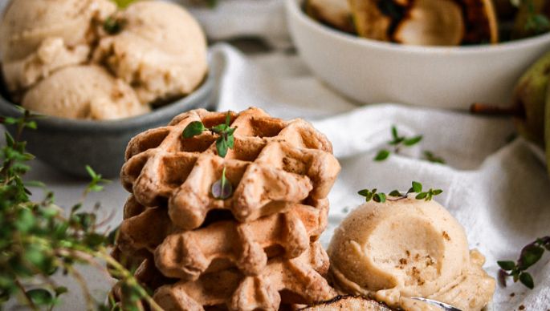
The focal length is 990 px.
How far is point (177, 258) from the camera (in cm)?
37.7
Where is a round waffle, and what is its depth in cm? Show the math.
Location: (248, 166)
Opposite edges: (121, 172), (336, 161)
Size in pixels = √((336 - 121)² + (172 - 161)²) = 215 px
True size ≈ 8.5 cm
Distance = focal length × true size / size in pixels = 990 × 8.5 / 215 = 39.1 cm
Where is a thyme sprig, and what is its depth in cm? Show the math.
Location: (221, 147)
Opposite edges: (212, 127), (226, 198)
Size in pixels = √((226 - 212)² + (198 - 127)²) = 72 px
True size ≈ 2.9 cm
Distance = focal length × true size / size in pixels = 990 × 2.9 / 72 = 39.9 cm
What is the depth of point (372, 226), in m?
0.445
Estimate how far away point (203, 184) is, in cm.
37.8
